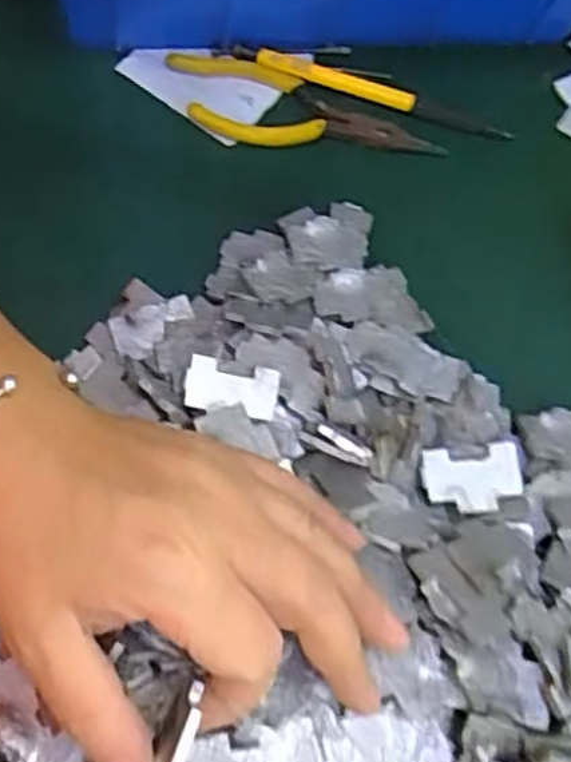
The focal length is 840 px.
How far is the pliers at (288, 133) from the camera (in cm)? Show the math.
Edge pixels: (175, 52), (433, 156)
Actual span across the line of sight ≈ 13.8 cm
Span in the image = √((433 - 175)² + (156 - 52)²) = 278 px
Distance from the camera = focal length · actual span / span in the image = 840 · 13.8 / 278 = 41.7 cm
